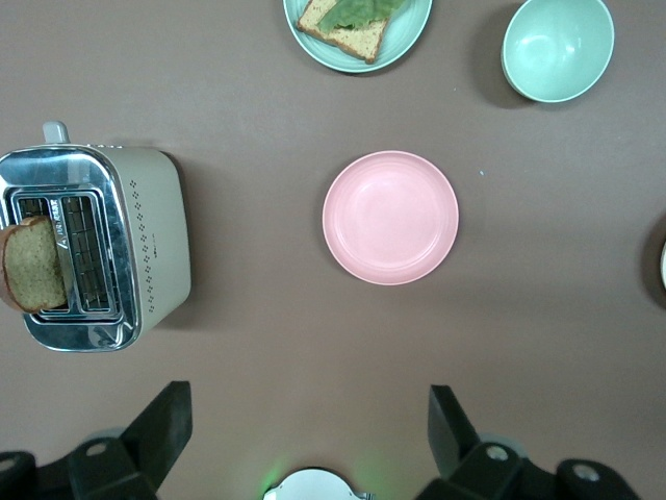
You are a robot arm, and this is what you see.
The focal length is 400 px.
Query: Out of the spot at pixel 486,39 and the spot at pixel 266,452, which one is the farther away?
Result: Probably the spot at pixel 266,452.
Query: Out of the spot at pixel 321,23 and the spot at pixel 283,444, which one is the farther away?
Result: Probably the spot at pixel 283,444.
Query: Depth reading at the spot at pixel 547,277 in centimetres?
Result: About 62.4 cm from the camera.
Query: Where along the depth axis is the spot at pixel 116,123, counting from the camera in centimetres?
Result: 60.8 cm or so.
